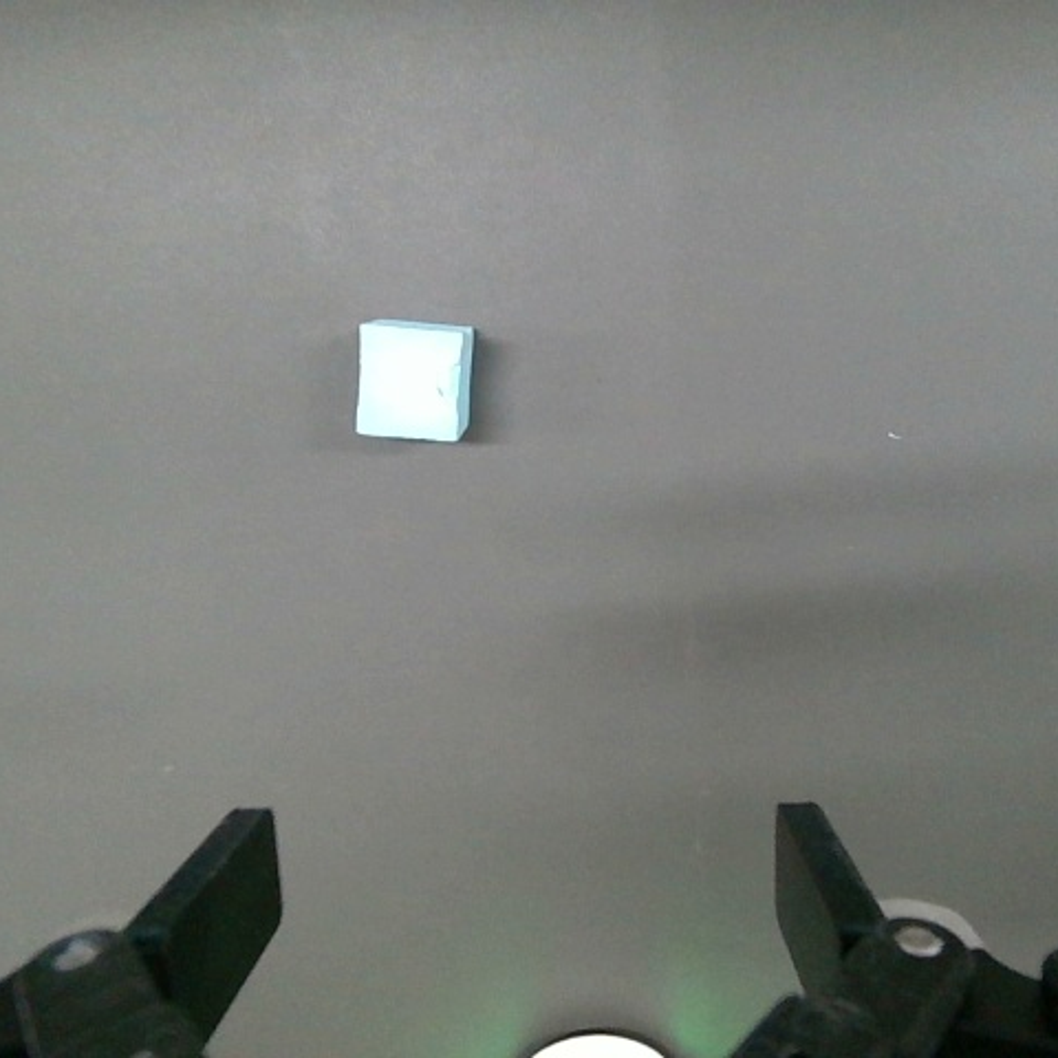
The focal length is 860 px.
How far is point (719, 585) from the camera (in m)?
0.577
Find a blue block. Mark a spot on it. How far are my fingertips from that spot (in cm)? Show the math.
Where the fingertips would meet: pixel (530, 861), depth: about 16.4 cm
Blue block: pixel (413, 384), depth: about 48.2 cm
Ahead = object depth - fingertip depth = 48.2 - 16.4 = 31.8 cm
Right of the fingertips: about -8.6 cm
Down from the fingertips: about -14.9 cm
Total distance = sqrt(ahead^2 + right^2 + down^2) = sqrt(31.8^2 + (-8.6)^2 + (-14.9)^2) = 36.2 cm
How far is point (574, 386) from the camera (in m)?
0.542
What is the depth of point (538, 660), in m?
0.588
